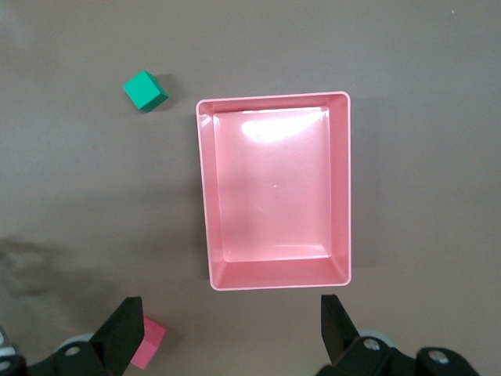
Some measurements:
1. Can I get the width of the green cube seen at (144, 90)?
Roughly 5.5cm
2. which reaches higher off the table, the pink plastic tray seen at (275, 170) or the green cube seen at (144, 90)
The pink plastic tray
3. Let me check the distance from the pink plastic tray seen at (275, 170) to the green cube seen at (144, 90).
Roughly 27.6cm
